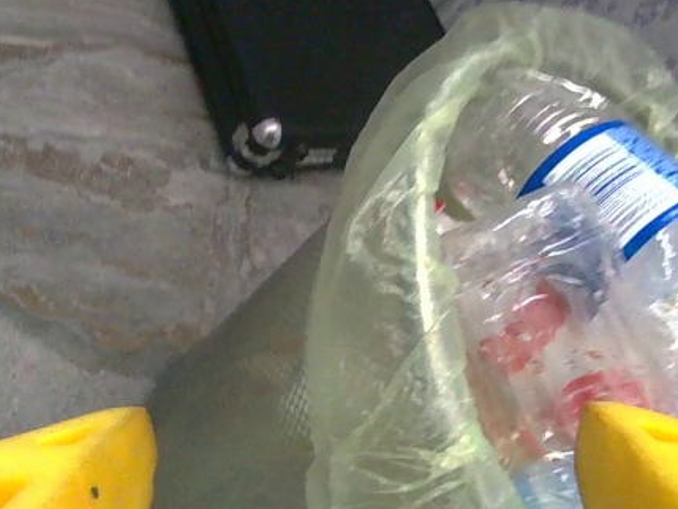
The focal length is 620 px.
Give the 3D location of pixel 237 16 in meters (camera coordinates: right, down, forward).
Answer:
(-0.079, -0.185, 0.471)

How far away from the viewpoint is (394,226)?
0.456ft

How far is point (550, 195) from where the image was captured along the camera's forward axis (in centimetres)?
18.5

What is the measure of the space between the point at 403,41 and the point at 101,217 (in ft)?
1.121

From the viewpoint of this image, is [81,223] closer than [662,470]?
No

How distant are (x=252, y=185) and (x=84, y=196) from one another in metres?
0.132

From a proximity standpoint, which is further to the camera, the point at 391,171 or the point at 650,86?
the point at 650,86

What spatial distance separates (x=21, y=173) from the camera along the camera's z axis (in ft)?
1.278

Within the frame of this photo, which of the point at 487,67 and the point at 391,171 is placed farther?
the point at 487,67

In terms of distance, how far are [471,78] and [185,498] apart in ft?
0.685

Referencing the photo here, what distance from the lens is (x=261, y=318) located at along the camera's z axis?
254mm

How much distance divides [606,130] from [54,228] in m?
0.327

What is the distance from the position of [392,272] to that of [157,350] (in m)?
0.295

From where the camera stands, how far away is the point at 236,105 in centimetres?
45.8

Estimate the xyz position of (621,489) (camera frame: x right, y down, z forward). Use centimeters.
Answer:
(3.5, 2.9, 7.9)

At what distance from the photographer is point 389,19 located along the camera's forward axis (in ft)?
1.963

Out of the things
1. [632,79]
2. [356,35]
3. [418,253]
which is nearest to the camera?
[418,253]

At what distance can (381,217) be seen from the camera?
14.0 centimetres

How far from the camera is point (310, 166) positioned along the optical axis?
0.510 meters

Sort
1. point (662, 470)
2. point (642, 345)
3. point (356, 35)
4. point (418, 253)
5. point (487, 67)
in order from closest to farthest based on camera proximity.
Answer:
point (662, 470) → point (418, 253) → point (642, 345) → point (487, 67) → point (356, 35)

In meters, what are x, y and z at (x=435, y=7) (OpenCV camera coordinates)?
(0.126, -0.324, 0.787)

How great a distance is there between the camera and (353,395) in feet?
0.438

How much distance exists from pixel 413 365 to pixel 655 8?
63.4 centimetres
